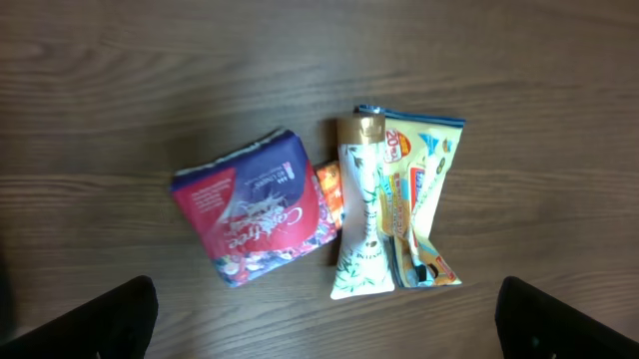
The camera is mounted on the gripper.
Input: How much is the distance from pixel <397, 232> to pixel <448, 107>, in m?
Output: 0.179 m
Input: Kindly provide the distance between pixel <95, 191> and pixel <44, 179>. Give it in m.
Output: 0.046 m
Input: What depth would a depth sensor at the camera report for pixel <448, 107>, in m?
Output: 0.404 m
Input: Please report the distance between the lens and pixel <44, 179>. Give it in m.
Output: 0.317 m
